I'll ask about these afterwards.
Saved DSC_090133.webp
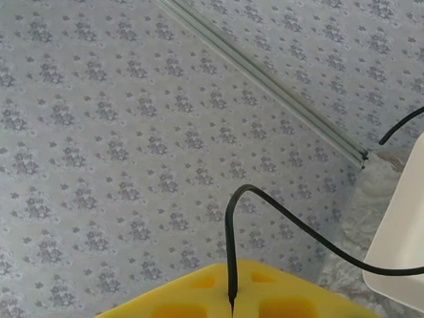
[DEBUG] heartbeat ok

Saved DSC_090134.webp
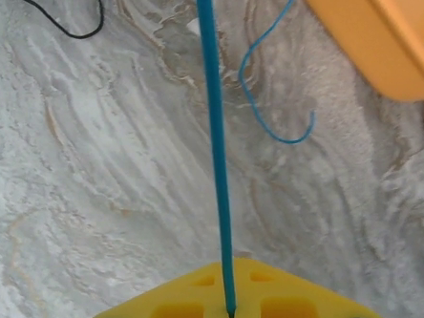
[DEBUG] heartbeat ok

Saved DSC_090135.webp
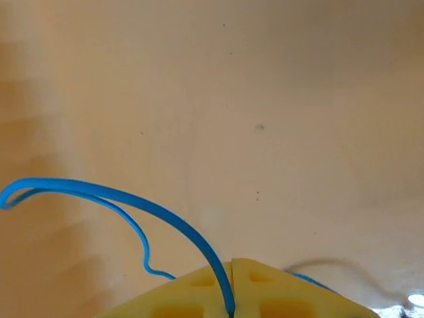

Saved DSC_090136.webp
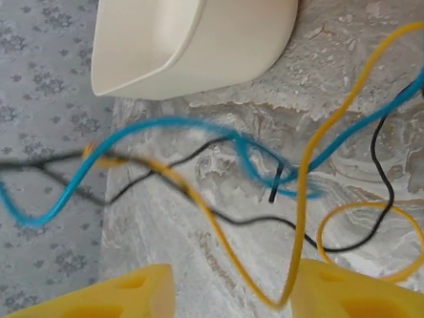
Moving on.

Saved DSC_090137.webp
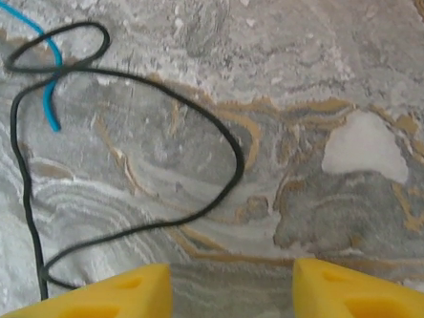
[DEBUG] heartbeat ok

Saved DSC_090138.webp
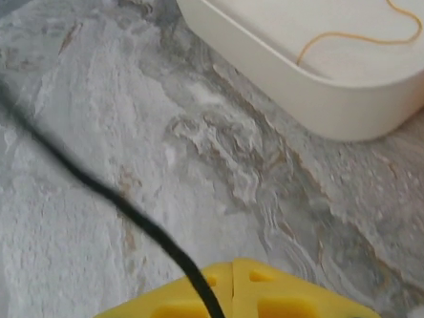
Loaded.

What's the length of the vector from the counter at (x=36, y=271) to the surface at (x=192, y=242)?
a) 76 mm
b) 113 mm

b

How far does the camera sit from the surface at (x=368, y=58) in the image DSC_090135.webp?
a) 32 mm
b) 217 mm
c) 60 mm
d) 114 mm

d

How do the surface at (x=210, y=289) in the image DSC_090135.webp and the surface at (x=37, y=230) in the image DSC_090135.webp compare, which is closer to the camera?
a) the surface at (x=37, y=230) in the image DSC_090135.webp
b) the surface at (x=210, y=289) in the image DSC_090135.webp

b

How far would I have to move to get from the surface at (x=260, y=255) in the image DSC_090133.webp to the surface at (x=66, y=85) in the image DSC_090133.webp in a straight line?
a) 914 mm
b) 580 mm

b

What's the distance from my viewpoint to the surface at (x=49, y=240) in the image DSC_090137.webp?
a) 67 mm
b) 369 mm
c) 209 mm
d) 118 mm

d

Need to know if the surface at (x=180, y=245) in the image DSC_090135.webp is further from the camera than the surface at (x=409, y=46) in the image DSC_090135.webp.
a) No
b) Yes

b

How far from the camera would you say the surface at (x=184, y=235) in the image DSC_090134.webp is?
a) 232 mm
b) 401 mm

a

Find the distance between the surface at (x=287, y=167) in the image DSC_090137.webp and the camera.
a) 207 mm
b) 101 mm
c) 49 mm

b

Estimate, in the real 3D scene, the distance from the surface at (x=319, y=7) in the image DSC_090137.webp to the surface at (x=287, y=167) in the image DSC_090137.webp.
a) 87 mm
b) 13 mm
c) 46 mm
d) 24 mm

c

